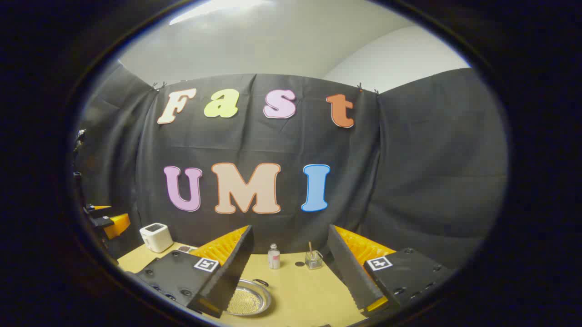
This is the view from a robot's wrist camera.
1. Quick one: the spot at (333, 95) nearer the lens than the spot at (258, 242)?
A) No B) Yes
A)
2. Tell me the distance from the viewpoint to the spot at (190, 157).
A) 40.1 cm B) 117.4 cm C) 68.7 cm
C)
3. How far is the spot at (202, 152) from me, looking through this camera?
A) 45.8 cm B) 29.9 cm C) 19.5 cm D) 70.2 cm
D)
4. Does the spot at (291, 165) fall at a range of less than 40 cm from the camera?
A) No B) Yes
A)
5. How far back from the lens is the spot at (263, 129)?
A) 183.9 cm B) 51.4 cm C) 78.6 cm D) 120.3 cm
C)
